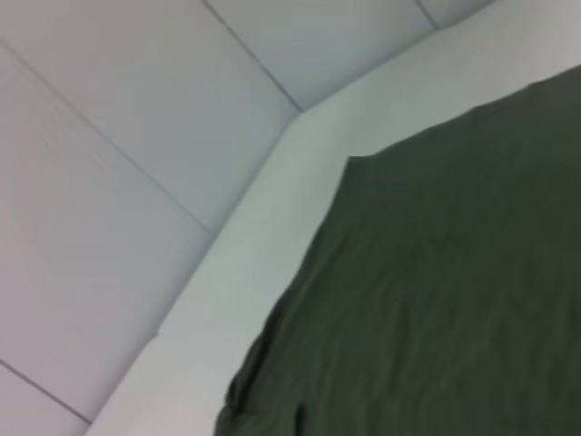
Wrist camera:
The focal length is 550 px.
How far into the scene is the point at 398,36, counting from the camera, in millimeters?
approx. 973 millimeters
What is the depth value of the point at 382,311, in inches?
approx. 19.9 inches
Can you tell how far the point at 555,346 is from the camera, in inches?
approx. 13.8 inches
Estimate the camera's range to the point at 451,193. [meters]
approx. 0.561 meters
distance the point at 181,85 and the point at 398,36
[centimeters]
approx. 40.7 centimeters
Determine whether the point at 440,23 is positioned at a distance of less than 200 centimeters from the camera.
yes
